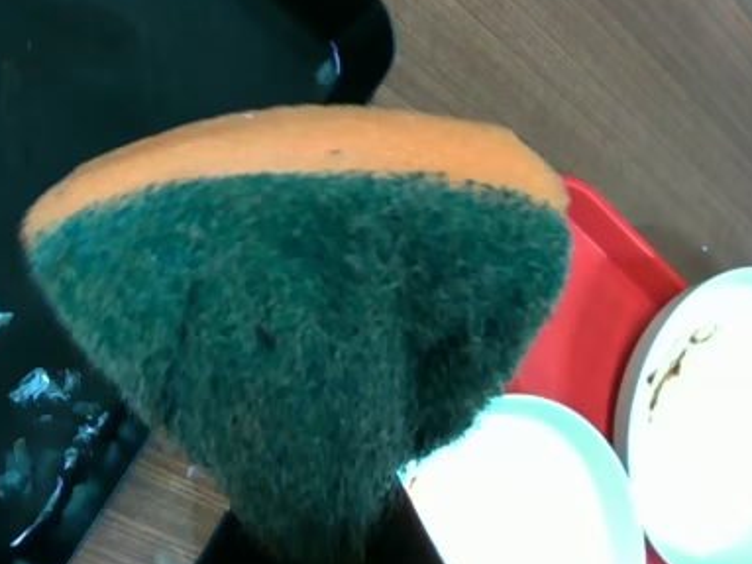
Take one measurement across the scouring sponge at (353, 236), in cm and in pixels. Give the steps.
True size ≈ 4.5 cm
Endpoints: (155, 423), (474, 123)
Size in pixels = sqrt((474 - 155)^2 + (423 - 123)^2) = 438 px
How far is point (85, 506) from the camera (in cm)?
22.9
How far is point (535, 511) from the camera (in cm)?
32.6
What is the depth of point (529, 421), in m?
0.320
